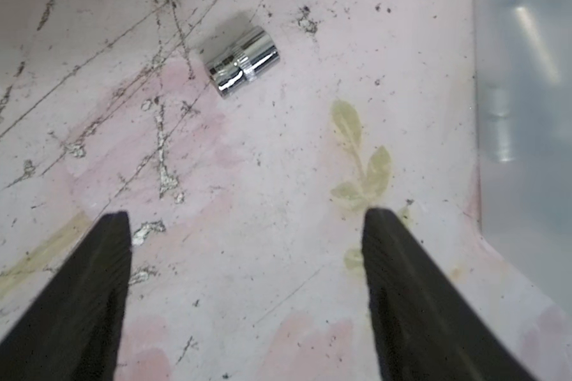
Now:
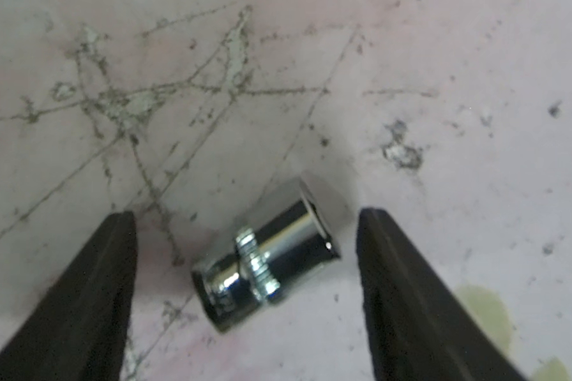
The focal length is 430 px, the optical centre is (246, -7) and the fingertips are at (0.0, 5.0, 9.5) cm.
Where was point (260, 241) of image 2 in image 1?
[245, 48]
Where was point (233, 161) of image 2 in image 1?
[224, 21]
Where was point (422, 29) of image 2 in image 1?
out of view
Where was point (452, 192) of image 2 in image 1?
[331, 47]
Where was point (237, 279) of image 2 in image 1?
[232, 66]
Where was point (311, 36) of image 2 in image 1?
out of view
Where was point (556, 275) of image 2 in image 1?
[382, 97]
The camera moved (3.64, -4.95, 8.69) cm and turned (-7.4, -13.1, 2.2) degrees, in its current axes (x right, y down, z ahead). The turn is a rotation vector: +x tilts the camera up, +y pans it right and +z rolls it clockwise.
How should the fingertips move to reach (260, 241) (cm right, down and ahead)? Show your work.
Match in image 1: (245, 48)
Lens distortion: small
Without the rotation = (245, 48) rotated by (7.4, 13.1, -2.2) degrees = (346, -9)
Parallax in y = -9 - 241 = -250 px
Pixels from centre = -9 - (-7) = -2 px
Depth = (focal length * move down - pixels from centre * move ahead) / parallax = (430 * (-4.95) - (-2) * 8.69) / (-250) = (-2128.5 - (-17.38)) / (-250) = -2111.12 / (-250) = 8.4 cm
Right of the camera ≈ 0.3 cm
Down from the camera ≈ 4.6 cm
From the fingertips = (right, down, depth) - fingertips = (0.3, 4.6, 8.4) - (0.0, 5.0, 9.5) = (0.3, -0.4, -1.1) cm
If I closed now, would that point be between the fingertips? yes
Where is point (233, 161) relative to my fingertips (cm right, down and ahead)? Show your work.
Match in image 1: (224, 21)
Lens distortion: small
Without the rotation = (224, 21) rotated by (7.4, 13.1, -2.2) degrees = (323, -36)
Parallax in y = -36 - 161 = -197 px
Pixels from centre = -36 - (-7) = -29 px
Depth = (focal length * move down - pixels from centre * move ahead) / parallax = (430 * (-4.95) - (-29) * 8.69) / (-197) = (-2128.5 - (-252.01)) / (-197) = -1876.49 / (-197) = 9.5 cm
Right of the camera ≈ -0.3 cm
Down from the camera ≈ 3.5 cm
From the fingertips = (right, down, depth) - fingertips = (-0.3, 3.5, 9.5) - (0.0, 5.0, 9.5) = (-0.3, -1.5, 0.0) cm
If I closed now, would that point be between the fingertips? maybe
